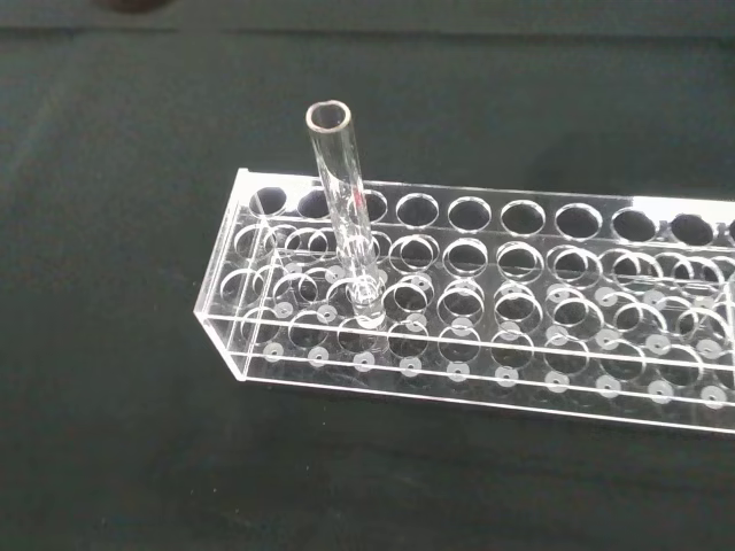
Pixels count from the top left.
Prompt: How much distance lies between the surface at (x=482, y=414) and the surface at (x=117, y=465), point to point, in cm? Format: JSON
Response: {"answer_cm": 18.0}

Prompt: farther from camera: the surface at (x=482, y=414) than the surface at (x=579, y=126)? Format: JSON
Response: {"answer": false}

Prompt: What is the true 3D distance from the surface at (x=579, y=126) to the surface at (x=291, y=33), in cm? Format: JSON
Response: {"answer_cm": 21.3}

